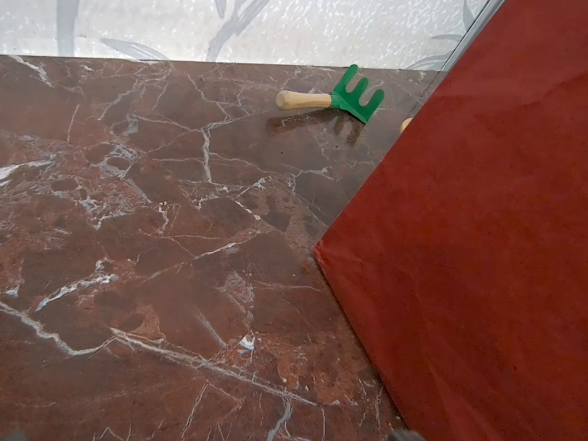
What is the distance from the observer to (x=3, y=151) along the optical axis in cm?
26.2

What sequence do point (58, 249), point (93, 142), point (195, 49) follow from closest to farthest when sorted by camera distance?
point (58, 249) < point (93, 142) < point (195, 49)

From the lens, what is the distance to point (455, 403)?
249 millimetres

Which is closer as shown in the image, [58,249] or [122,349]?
[122,349]

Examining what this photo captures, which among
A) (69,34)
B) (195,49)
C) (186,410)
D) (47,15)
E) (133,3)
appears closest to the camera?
(186,410)

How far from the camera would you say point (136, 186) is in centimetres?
30.1

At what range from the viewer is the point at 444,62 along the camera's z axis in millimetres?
927

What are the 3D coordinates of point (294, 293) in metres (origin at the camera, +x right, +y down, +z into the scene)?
(-0.002, 0.055, 0.302)

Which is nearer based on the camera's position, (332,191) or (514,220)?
(514,220)

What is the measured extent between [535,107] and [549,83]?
10 millimetres

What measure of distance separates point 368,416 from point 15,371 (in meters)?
0.221

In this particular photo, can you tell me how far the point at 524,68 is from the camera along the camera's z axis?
21.7cm

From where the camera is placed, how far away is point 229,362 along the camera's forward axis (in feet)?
0.781

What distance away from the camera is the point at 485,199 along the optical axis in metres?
0.233

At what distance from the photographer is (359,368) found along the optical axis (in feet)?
0.931

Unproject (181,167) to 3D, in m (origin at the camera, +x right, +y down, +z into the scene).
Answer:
(-0.107, -0.047, 0.344)

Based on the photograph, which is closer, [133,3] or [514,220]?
[514,220]

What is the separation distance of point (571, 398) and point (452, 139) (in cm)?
13.3

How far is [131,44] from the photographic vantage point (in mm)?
456

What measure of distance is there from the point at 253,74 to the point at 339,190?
0.218 meters

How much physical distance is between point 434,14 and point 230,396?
0.794 metres

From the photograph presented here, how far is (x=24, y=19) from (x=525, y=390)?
1.699 feet

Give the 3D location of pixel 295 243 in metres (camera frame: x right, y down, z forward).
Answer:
(-0.002, 0.019, 0.342)
